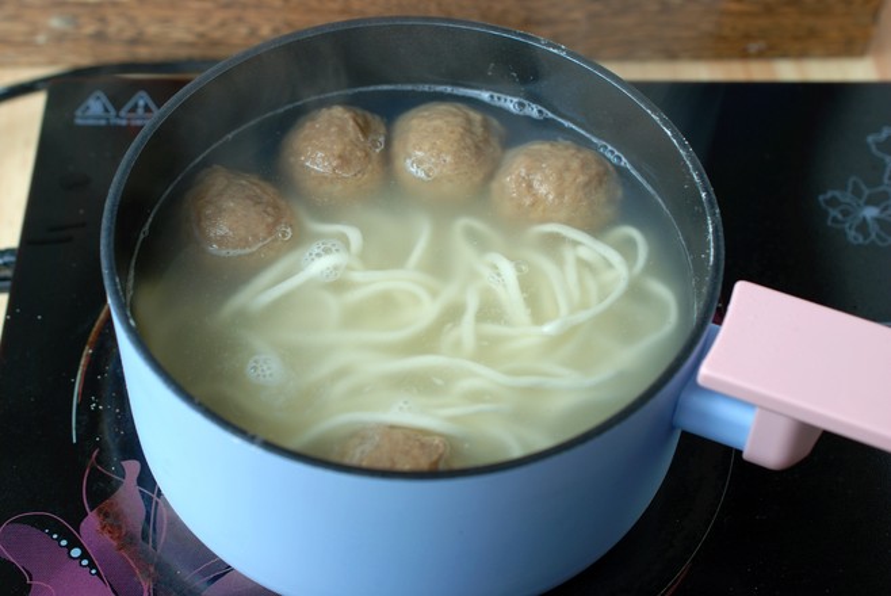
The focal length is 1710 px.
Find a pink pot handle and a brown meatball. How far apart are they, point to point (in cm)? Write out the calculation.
Pink pot handle: at (800, 374), depth ≈ 45.1 cm
Brown meatball: at (557, 186), depth ≈ 56.4 cm
Difference across the image ≈ 8.1 cm
Depth difference = 56.4 − 45.1 = 11.3 cm
Distance = √(difference across the image² + depth difference²) = √(8.1² + 11.3²) = 13.9 cm
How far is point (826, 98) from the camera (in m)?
0.673
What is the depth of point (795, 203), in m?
0.637
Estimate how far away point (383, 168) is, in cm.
58.7
